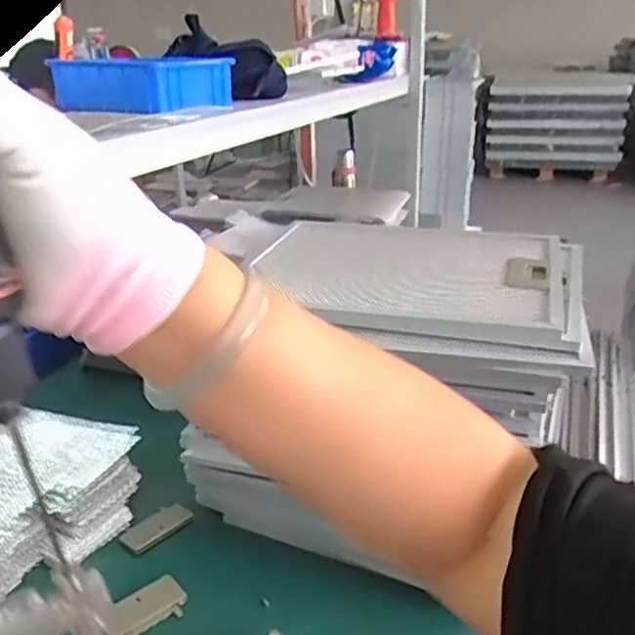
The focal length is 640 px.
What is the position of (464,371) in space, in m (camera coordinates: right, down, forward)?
(0.126, 0.046, 0.549)

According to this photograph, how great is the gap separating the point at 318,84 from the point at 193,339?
3.682 feet

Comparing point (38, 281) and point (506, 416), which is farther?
point (506, 416)

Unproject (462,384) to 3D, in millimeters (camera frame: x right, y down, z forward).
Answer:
(127, 59, 561)

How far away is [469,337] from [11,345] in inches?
15.73

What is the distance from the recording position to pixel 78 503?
0.721 meters

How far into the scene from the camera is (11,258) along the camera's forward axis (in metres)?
0.234

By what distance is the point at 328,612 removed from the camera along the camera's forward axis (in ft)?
2.245

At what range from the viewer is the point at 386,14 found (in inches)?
70.13

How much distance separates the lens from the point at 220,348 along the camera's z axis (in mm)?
267

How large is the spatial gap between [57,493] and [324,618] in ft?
1.049

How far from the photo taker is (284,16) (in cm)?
188.2

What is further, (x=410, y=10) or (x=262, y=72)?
(x=410, y=10)

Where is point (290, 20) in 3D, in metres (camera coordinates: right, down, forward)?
(-0.078, -0.866, 1.864)

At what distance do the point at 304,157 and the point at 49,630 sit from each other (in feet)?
5.641

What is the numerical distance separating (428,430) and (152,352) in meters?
0.138

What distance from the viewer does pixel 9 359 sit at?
0.243 metres

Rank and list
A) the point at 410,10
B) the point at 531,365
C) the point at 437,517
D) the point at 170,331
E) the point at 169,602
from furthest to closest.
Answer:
the point at 410,10 > the point at 169,602 > the point at 531,365 > the point at 437,517 > the point at 170,331

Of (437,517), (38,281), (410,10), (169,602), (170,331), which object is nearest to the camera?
(38,281)

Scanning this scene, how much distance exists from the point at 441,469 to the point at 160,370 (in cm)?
14.0

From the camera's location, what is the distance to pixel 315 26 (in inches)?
70.66

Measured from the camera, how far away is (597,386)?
1258 millimetres

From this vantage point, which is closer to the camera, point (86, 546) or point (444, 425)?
point (444, 425)
